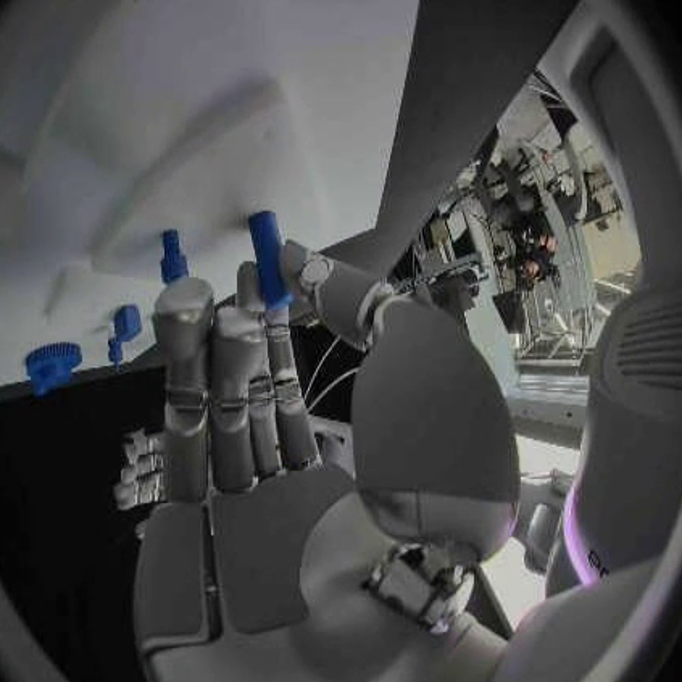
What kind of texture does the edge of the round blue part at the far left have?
Its edge is ridged with small teeth, like a gear.
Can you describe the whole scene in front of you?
My grey robotic hand is holding a blue cylindrical piece between its thumb and fingers, over a pale surface. Several other small blue parts, including a gear-like one, lie on the surface to the left. On the right there is a cluttered background with equipment and cables, along with part of a pale robot body with a purple glow.
I want to know how far the small blue peg at x=268, y=257 is from the camera.
about 10.5 cm
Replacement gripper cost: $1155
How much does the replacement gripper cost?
$1155
Hey, which is nearer the camera, the point at x=261, y=182 or the point at x=249, y=112?
the point at x=249, y=112
Determine whether the point at x=192, y=255 or the point at x=199, y=212 is closer to the camera.
the point at x=199, y=212
Depth to the point at x=342, y=115, please.
about 7.2 cm
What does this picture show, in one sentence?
It shows a grey robotic hand gripping a blue cylindrical part near a pale surface with other small blue parts on it.
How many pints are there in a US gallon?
8 pints
